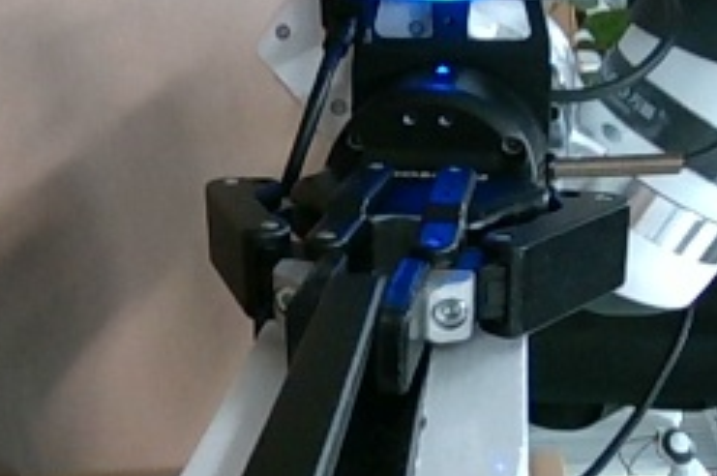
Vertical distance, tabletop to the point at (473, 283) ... 18.9 centimetres
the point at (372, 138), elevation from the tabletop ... 16.0 centimetres
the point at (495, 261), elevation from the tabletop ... 19.5 centimetres
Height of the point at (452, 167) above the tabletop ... 18.3 centimetres
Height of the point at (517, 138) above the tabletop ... 20.3 centimetres
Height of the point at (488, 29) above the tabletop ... 19.7 centimetres
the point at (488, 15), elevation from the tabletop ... 19.8 centimetres
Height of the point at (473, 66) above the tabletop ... 19.2 centimetres
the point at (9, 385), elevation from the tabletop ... 0.0 centimetres
